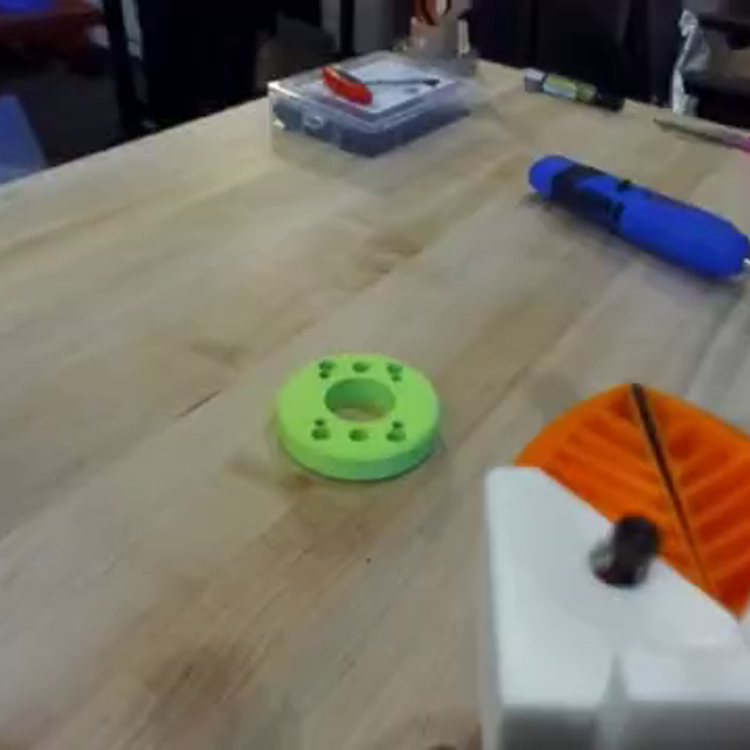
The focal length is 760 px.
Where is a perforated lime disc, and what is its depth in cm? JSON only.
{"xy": [357, 403], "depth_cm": 43.3}
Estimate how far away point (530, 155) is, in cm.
77.9
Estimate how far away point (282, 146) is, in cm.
73.3
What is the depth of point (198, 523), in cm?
36.1
